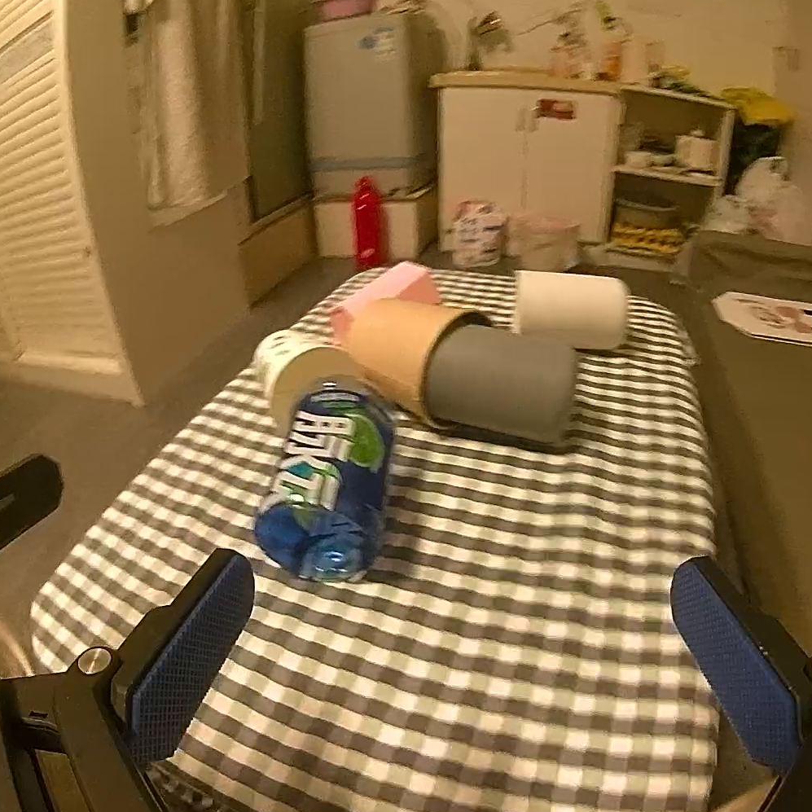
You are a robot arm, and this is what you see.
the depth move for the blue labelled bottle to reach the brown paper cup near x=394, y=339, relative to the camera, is farther
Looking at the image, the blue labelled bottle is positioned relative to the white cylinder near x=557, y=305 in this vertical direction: down.
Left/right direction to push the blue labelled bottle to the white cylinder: right.
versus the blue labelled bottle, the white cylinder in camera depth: farther
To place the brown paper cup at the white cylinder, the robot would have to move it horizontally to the right in the image.
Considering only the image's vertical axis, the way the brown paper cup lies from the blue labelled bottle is up.
